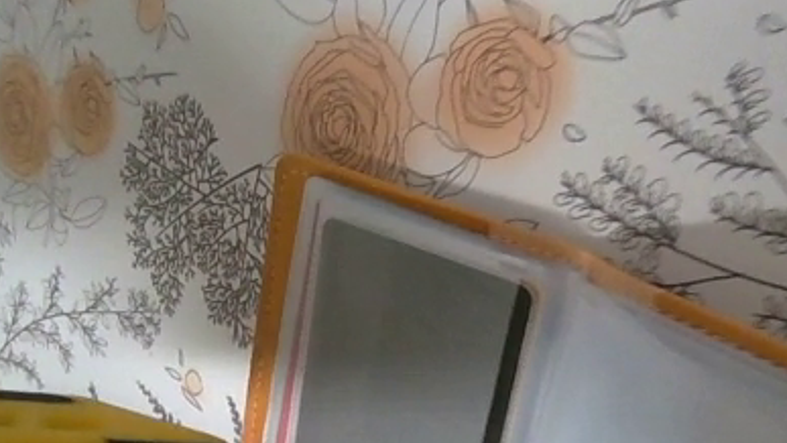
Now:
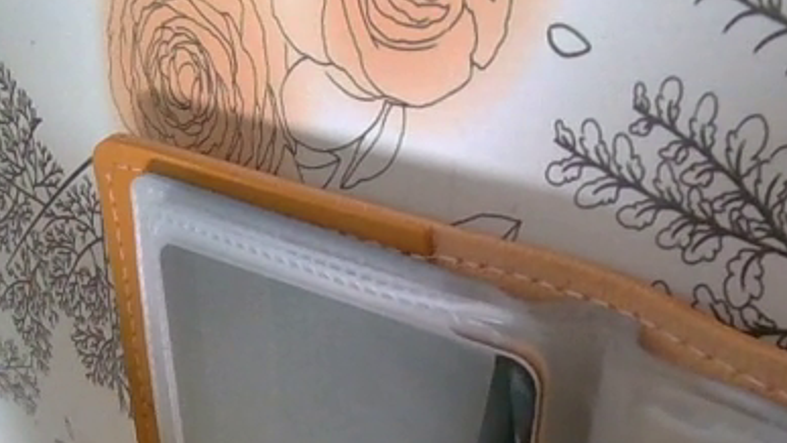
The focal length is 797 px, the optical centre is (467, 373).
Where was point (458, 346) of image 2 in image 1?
[500, 280]
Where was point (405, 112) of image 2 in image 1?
[479, 160]
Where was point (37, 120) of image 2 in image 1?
[214, 139]
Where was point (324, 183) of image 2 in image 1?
[424, 194]
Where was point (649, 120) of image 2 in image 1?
[610, 176]
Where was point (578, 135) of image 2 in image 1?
[573, 180]
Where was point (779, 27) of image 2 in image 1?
[672, 139]
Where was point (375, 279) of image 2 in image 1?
[457, 243]
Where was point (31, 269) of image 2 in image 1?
[179, 239]
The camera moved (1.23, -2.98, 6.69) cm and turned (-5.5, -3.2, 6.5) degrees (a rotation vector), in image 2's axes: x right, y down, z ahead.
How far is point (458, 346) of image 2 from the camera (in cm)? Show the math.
Match in image 1: (500, 280)
Lens distortion: small
Without the rotation = (500, 280) rotated by (5.5, 3.2, -6.5) degrees = (530, 195)
Shift in y = 195 - 346 = -151 px
Pixels from centre = 195 - 373 = -178 px
Depth = (focal length * move down - pixels from centre * move ahead) / shift = (797 * (-2.98) - (-178) * 6.69) / (-151) = (-2375.06 - (-1190.82)) / (-151) = -1184.24 / (-151) = 7.8 cm
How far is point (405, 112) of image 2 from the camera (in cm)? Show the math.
Match in image 1: (479, 160)
Lens distortion: small
Without the rotation = (479, 160) rotated by (5.5, 3.2, -6.5) degrees = (495, 73)
Shift in x = 495 - 405 = 90 px
Pixels from centre = 495 - 467 = 28 px
Depth = (focal length * move right - pixels from centre * move ahead) / shift = (797 * 1.23 - 28 * 6.69) / 90 = (980.31 - 187.32) / 90 = 792.99 / 90 = 8.8 cm
